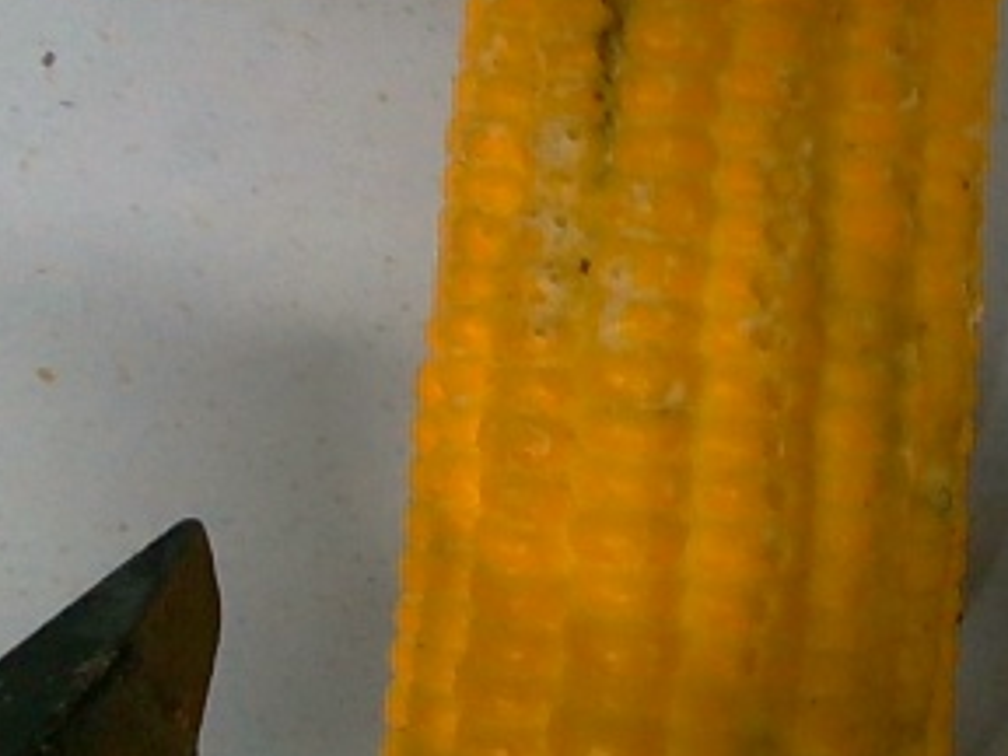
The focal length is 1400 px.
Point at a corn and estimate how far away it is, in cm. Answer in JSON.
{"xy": [666, 743], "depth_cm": 10.2}
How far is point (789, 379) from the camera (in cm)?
10.3
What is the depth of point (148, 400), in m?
0.145
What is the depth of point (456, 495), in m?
0.109
